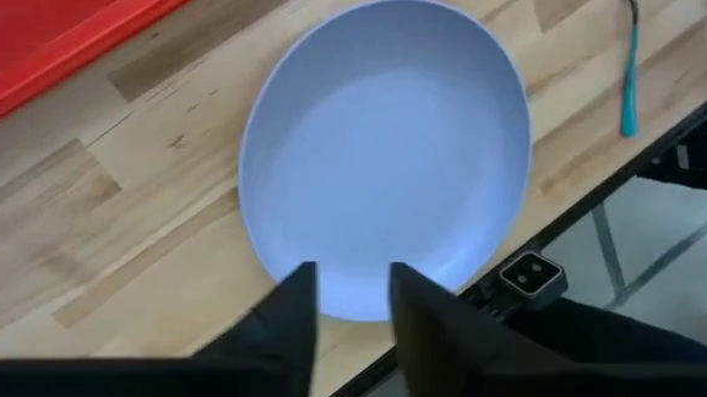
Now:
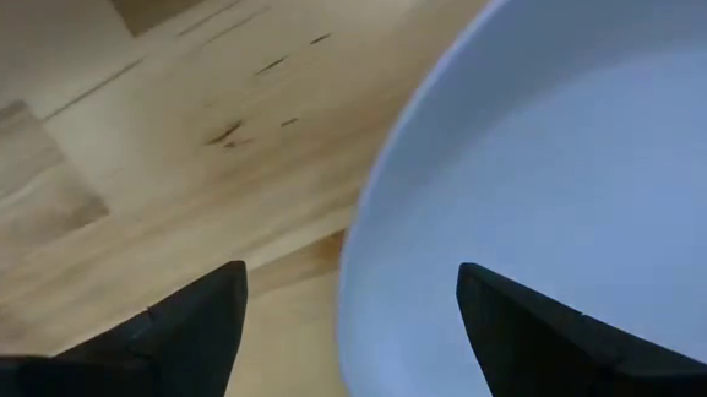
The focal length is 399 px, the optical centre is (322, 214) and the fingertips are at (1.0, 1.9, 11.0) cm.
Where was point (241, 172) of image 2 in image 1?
[186, 159]
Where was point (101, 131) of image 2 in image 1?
[115, 148]
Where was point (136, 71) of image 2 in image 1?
[131, 118]
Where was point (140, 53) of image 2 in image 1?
[131, 109]
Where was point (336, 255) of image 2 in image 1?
[239, 198]
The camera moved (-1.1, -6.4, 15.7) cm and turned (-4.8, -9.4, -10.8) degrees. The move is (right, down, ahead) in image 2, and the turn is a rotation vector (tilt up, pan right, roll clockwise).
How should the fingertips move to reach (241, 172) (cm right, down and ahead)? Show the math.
Same point in image 1: (186, 159)
Lens distortion: small
Corrected for the turn = (186, 159) rotated by (4.8, 9.4, 10.8) degrees = (269, 109)
Disparity in y = 109 - 172 = -63 px
Pixels from centre = 109 - 214 = -105 px
Depth = (focal length * move down - pixels from centre * move ahead) / disparity = (399 * (-6.4) - (-105) * 15.7) / (-63) = (-2553.6 - (-1648.5)) / (-63) = -905.1 / (-63) = 14.4 cm
Right of the camera = (x - centre x) * depth / focal length = (241 - 322) * 14.4 / 399 = -2.9 cm
Down from the camera = (y - centre y) * depth / focal length = (172 - 214) * 14.4 / 399 = -1.5 cm
From the fingertips = (right, down, depth) - fingertips = (-2.9, -1.5, 14.4) - (1.0, 1.9, 11.0) = (-3.9, -3.4, 3.4) cm
Between the fingers? no
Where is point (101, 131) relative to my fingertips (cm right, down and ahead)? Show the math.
Same point in image 1: (115, 148)
Lens distortion: small
Corrected for the turn = (115, 148) rotated by (4.8, 9.4, 10.8) degrees = (207, 88)
Disparity in x = 207 - 101 = 106 px
Pixels from centre = 207 - 322 = -115 px
Depth = (focal length * move right - pixels from centre * move ahead) / disparity = (399 * (-1.1) - (-115) * 15.7) / 106 = (-438.9 - (-1805.5)) / 106 = 1366.6 / 106 = 12.9 cm
Right of the camera = (x - centre x) * depth / focal length = (101 - 322) * 12.9 / 399 = -7.1 cm
Down from the camera = (y - centre y) * depth / focal length = (131 - 214) * 12.9 / 399 = -2.7 cm
From the fingertips = (right, down, depth) - fingertips = (-7.1, -2.7, 12.9) - (1.0, 1.9, 11.0) = (-8.1, -4.6, 1.9) cm
Between the fingers? no
